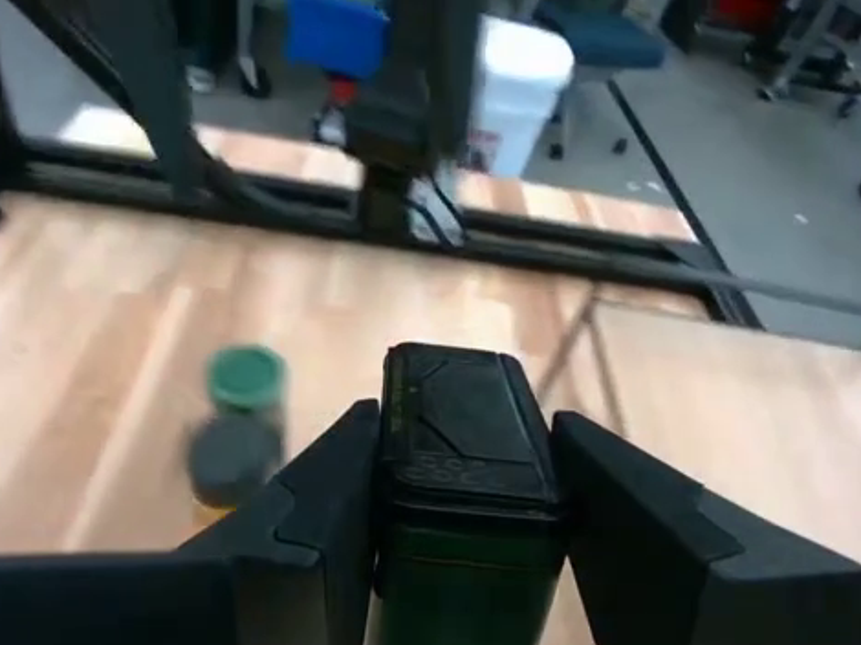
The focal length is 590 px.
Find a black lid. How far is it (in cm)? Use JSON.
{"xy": [468, 455], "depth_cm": 9.3}
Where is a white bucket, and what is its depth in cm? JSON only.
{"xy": [528, 59], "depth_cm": 154.6}
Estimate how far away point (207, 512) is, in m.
0.294
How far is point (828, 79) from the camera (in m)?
3.791
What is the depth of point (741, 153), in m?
3.003
